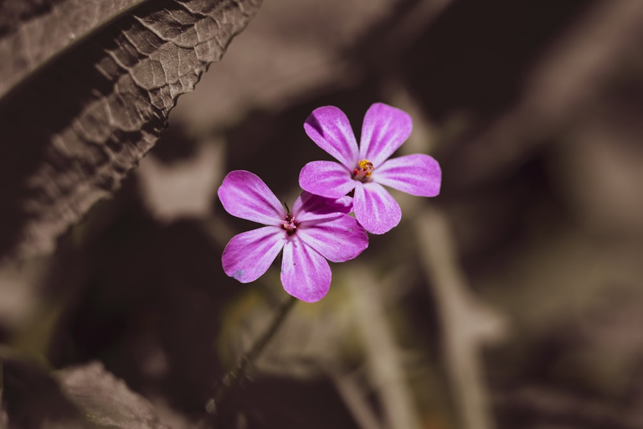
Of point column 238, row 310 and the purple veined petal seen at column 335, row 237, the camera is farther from point column 238, row 310.
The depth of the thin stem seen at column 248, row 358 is 9.1 centimetres.
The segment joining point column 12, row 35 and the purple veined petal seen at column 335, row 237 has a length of 3.8 centimetres.
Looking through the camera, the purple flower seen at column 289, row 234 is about 8.9 centimetres away.
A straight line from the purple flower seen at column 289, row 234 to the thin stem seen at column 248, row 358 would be 1.3 centimetres long.
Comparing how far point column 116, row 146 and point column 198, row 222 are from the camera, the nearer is point column 116, row 146.
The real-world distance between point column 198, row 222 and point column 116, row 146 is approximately 2.8 centimetres.
